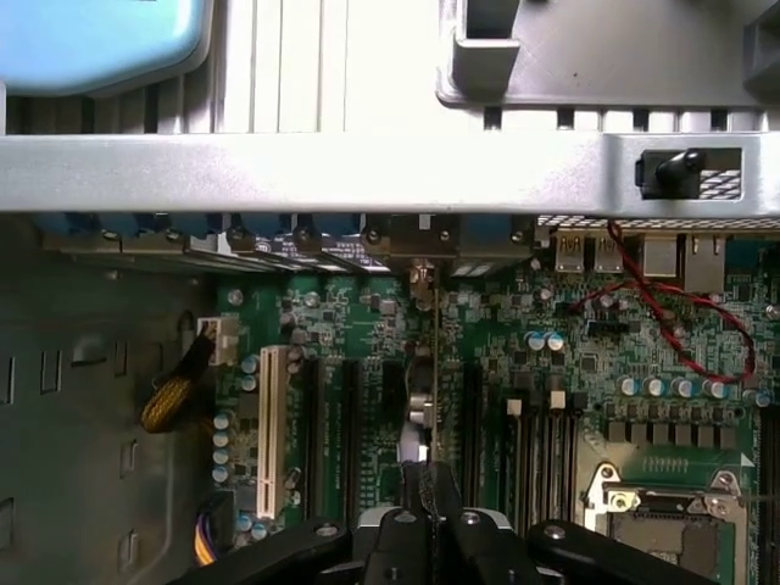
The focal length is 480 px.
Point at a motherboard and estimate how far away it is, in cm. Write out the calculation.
Location: (564, 413)
Opposite edges: (216, 400), (763, 413)
Span in the image = √((763 − 216)² + (413 − 400)²) = 547 px
True span ≈ 27.7 cm
Depth = focal length × true span / span in the image = 480 × 27.7 / 547 = 24.3 cm
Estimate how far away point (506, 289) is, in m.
0.24
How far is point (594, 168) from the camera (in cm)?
9.4
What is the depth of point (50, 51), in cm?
25.2
